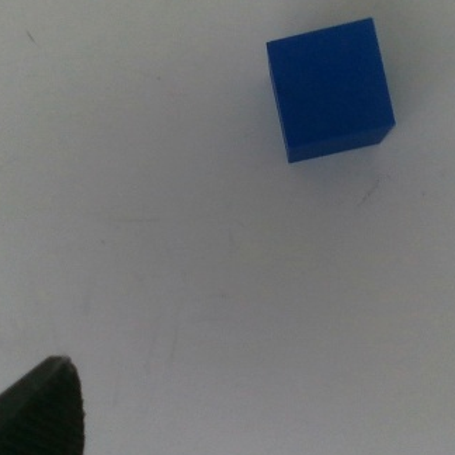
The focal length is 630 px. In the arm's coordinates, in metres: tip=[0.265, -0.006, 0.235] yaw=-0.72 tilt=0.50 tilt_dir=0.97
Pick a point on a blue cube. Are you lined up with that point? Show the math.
Blue cube: at (329, 80)
Where the gripper would land: (277, 356)
Gap right in the image ≈ 0.024 m
Gap up in the image ≈ 0.125 m
Image right, in the arm's axes = (cos(yaw), sin(yaw)) = (cos(-0.72), sin(-0.72)) = (0.752, -0.659)
Image up, in the arm's axes = (-sin(yaw), cos(yaw)) = (0.659, 0.752)
Move = gap right * image right + gap up * image up = 0.024 * (0.752, -0.659) + 0.125 * (0.659, 0.752) = (0.100, 0.078) m
New position = tip + move = (0.265, -0.006) + (0.100, 0.078) = (0.365, 0.072) m
Distance to move = sqrt(0.100^2 + 0.078^2) = 0.127 m
Lined up (within 0.02 m)? 0.127 >= 0.02, so no
